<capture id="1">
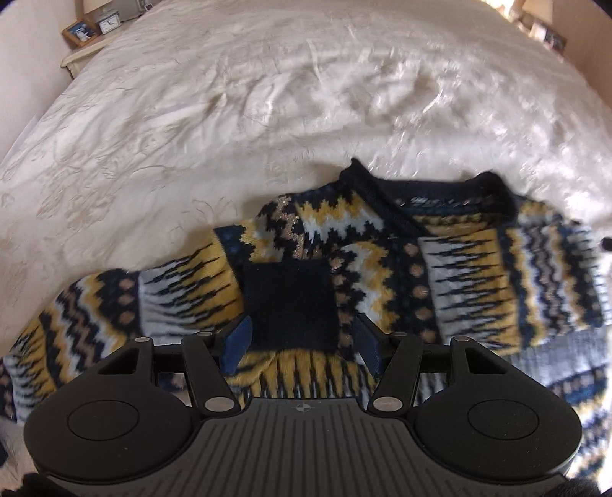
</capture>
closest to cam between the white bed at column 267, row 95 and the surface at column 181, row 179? The surface at column 181, row 179.
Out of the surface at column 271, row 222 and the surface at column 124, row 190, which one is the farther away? That would be the surface at column 124, row 190.
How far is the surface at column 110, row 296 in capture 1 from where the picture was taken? The surface at column 110, row 296 in capture 1 sits about 20.0 cm away.
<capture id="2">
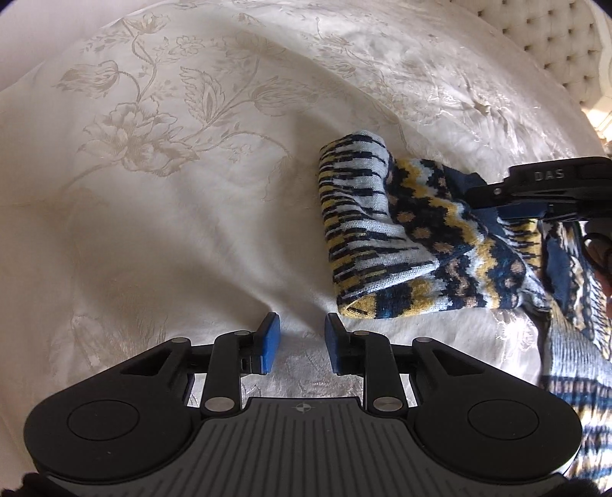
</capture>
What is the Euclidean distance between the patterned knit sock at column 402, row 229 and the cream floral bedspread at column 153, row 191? About 15.1 cm apart.
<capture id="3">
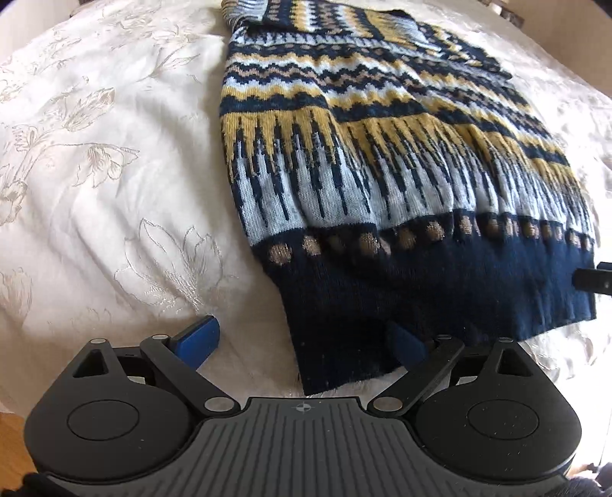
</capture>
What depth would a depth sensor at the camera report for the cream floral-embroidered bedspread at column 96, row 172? I'd estimate 13.4 cm.
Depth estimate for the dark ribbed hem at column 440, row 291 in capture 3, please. Estimated at 14.9 cm.
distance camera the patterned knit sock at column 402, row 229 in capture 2 Depth: 17.0 cm.
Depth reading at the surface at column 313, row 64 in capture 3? Maybe 23.6 cm.
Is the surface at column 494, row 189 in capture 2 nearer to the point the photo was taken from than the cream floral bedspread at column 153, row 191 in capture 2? No.
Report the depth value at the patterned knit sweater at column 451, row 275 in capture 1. Looks like 21.9 cm.
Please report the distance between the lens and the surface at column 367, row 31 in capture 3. The surface at column 367, row 31 in capture 3 sits about 27.5 cm away.
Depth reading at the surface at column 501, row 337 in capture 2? Close to 16.8 cm.
